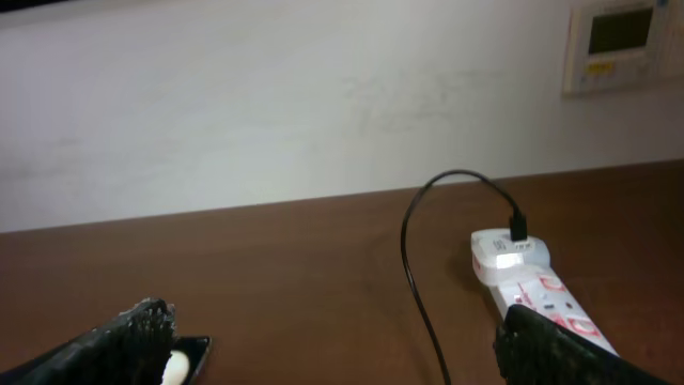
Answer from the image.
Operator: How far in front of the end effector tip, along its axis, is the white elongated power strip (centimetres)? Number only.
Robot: 20.9
